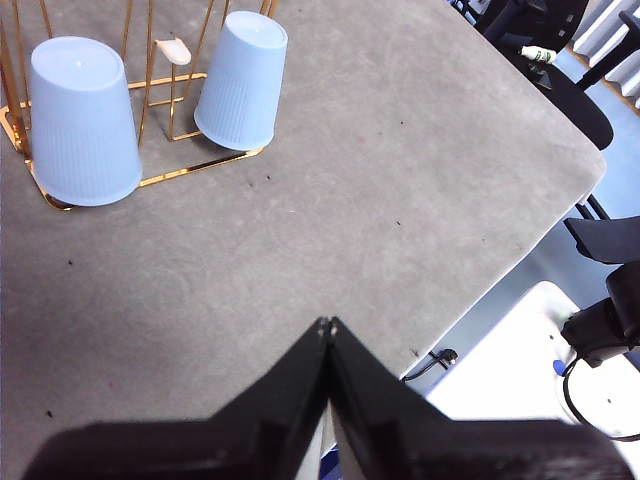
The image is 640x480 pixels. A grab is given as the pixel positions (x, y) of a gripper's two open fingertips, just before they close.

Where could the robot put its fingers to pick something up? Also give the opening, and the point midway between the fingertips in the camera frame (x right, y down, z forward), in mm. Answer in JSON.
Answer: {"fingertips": [[12, 103], [144, 110]], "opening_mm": 83, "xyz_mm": [-174, -94, 323]}

